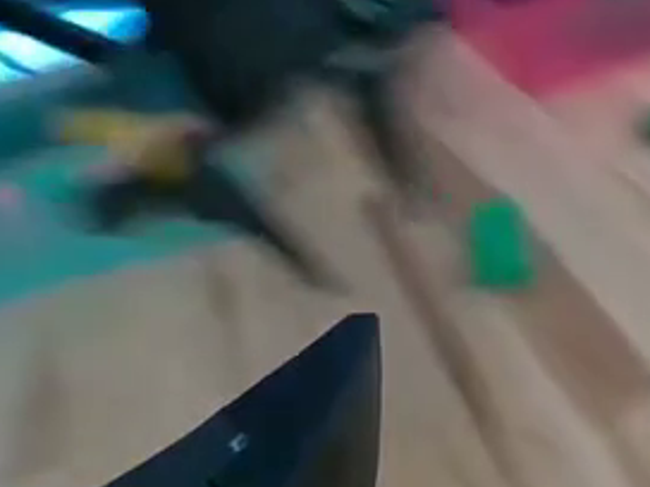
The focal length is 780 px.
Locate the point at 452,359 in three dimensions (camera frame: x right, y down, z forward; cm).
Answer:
(6.4, 5.7, 38.0)

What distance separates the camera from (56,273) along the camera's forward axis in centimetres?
51.7

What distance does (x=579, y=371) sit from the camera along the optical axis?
0.351m

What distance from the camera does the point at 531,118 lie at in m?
0.535

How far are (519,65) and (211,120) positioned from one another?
29.9 cm

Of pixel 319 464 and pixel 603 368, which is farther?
pixel 603 368

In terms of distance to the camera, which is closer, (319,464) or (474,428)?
(319,464)

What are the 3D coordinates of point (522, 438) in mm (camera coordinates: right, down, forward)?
(86, 85, 333)

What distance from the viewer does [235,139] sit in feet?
1.139

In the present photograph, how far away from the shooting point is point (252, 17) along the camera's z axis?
0.318m

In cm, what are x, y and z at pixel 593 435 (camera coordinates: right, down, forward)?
(11.6, 8.3, 32.3)

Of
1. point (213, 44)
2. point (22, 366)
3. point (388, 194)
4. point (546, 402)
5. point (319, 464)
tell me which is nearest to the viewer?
point (319, 464)

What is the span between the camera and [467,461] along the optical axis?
33.3 centimetres

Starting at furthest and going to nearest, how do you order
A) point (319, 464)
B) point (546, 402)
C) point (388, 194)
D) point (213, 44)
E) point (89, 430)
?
1. point (388, 194)
2. point (89, 430)
3. point (546, 402)
4. point (213, 44)
5. point (319, 464)

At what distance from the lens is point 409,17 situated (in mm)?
692

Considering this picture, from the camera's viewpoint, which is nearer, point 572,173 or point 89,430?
point 89,430

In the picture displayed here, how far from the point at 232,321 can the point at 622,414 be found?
21.8 centimetres

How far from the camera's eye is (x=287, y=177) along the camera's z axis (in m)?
0.550

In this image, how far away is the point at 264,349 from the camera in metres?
0.422

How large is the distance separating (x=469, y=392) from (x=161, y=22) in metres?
0.211

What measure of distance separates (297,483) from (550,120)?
497 mm

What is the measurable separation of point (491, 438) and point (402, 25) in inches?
17.80

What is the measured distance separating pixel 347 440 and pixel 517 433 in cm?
27.3
